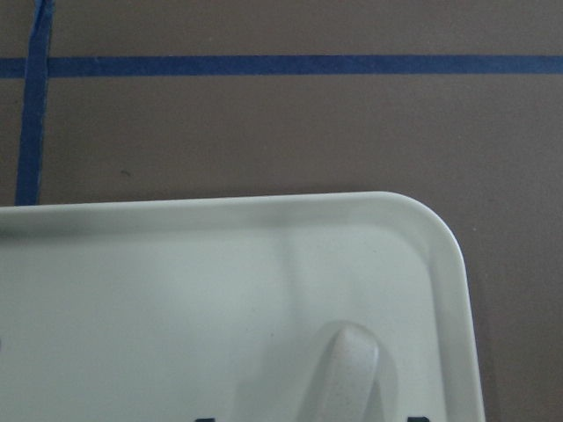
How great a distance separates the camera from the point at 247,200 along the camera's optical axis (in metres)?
0.166

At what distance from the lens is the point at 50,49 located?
0.612ft

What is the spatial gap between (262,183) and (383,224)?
56 millimetres

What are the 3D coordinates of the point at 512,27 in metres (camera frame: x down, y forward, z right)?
(-0.093, 0.203, 0.115)

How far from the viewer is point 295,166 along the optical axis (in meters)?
0.183

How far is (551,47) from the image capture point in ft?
0.662

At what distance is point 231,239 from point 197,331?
40 mm

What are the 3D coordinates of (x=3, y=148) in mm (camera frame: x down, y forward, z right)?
(-28, 176, -121)

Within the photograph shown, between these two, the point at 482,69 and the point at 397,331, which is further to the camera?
the point at 482,69

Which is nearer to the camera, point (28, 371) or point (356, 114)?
point (28, 371)

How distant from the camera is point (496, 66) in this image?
19.8 centimetres

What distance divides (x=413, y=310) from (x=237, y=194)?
90 millimetres

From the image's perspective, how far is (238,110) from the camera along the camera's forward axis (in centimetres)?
18.6

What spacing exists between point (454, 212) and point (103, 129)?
160 mm

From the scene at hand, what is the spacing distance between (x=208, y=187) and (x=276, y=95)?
53 mm

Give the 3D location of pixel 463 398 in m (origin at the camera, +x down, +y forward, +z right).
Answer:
(0.075, 0.165, 0.073)

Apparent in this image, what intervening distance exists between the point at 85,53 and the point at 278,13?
0.300 feet

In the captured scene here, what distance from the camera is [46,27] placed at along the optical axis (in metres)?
0.188

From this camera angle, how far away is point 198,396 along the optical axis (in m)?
0.161

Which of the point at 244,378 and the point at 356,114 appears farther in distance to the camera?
the point at 356,114

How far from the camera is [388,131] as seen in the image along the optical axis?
18.9 cm
